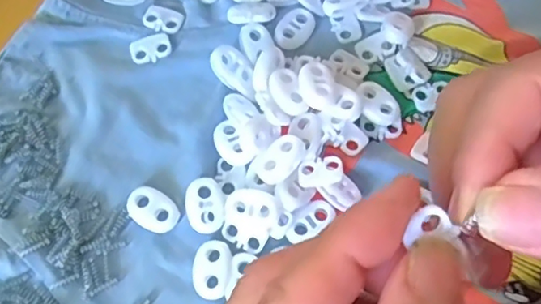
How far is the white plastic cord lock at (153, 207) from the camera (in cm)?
23.7
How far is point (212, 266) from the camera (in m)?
0.226
